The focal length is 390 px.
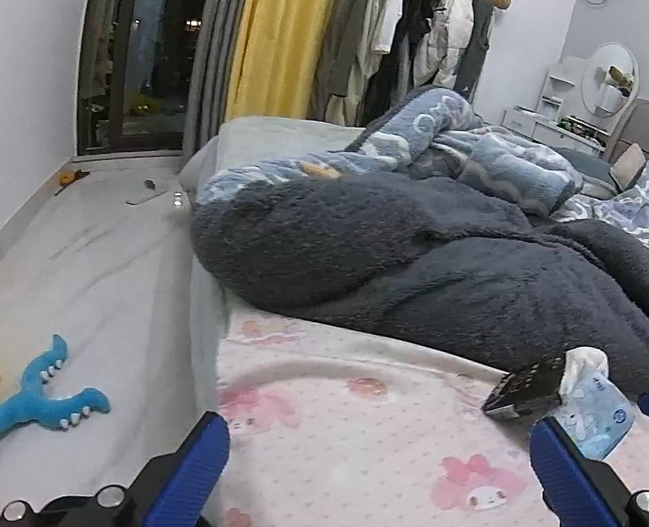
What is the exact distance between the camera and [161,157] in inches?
78.19

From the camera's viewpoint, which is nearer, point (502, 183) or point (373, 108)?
point (502, 183)

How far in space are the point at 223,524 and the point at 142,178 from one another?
189.6 cm

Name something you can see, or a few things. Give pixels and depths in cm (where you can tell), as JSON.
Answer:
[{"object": "white crumpled tissue", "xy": [583, 362], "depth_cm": 26.2}, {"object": "pink printed sheet", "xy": [380, 459], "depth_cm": 22.0}, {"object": "dark grey fleece blanket", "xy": [443, 270], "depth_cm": 32.9}, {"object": "bed", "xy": [205, 333]}, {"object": "light blue tissue pack", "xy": [597, 408], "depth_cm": 22.0}]

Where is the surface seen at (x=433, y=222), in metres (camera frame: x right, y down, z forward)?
(0.101, -0.040, 0.352)

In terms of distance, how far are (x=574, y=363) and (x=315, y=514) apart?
8.72 inches

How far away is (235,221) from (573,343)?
324mm

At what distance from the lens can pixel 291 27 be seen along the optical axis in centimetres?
164.6

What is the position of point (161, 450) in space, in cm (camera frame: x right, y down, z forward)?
(-32.8, 34.5, 63.7)

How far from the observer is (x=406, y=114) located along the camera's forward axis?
0.61m

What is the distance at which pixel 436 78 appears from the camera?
187.3 centimetres

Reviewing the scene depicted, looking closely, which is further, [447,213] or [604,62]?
[604,62]

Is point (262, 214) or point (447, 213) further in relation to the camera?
point (447, 213)

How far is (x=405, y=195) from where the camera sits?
0.35 meters

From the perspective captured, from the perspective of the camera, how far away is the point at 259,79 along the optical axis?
172.8 centimetres

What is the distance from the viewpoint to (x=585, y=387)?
0.751 feet

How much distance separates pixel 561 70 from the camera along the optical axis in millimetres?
2041

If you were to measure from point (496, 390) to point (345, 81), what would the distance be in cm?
168.9
